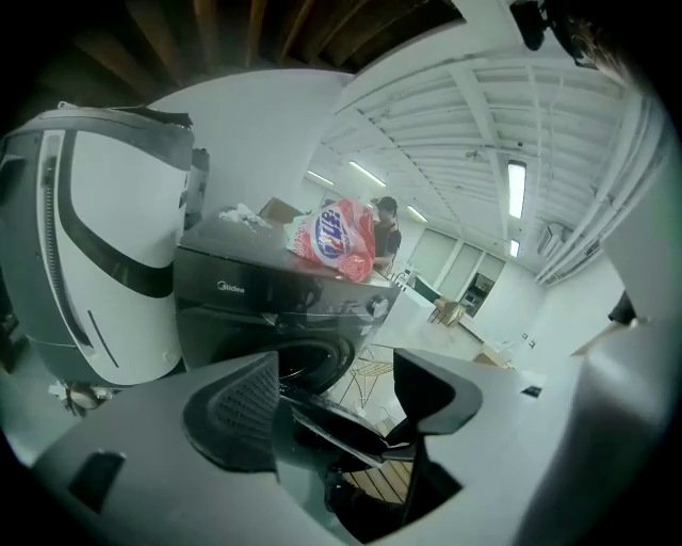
> Which one is closer to the lens, the machine at <268, 299> or point <401, 205>, in this image?
machine at <268, 299>
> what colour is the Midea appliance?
It's dark, black or charcoal grey.
> Depth to point <230, 176>, please. Report lengths in m.
1.10
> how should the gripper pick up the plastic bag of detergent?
Grip it gently around a thick part of the bag and lift slowly, since soft plastic can slip or tear.
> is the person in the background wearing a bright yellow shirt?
No, their top is dark.
